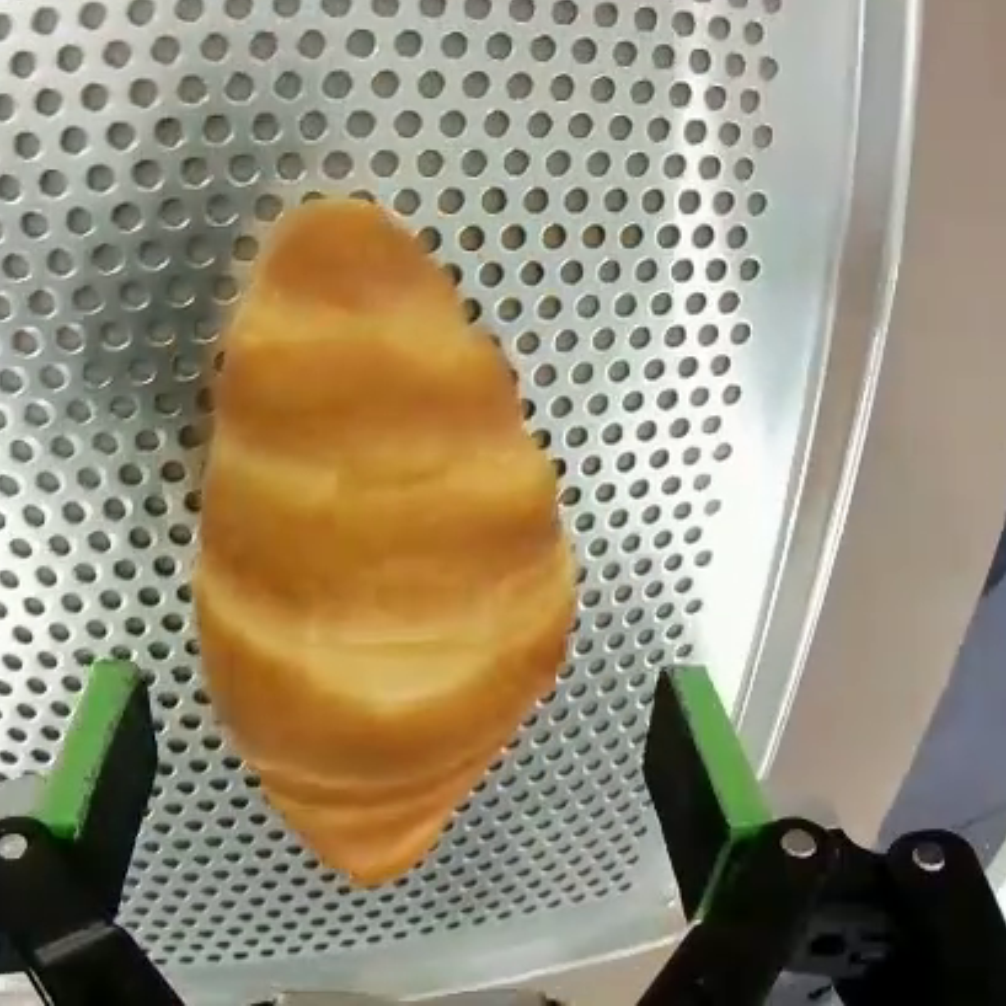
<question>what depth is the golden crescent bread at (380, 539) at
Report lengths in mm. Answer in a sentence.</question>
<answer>The distance from the camera to the golden crescent bread at (380, 539) is 131 millimetres.</answer>
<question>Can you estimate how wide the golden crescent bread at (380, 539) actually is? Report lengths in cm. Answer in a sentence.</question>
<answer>A gripper closing on the golden crescent bread at (380, 539) needs an opening of about 6.4 centimetres.</answer>
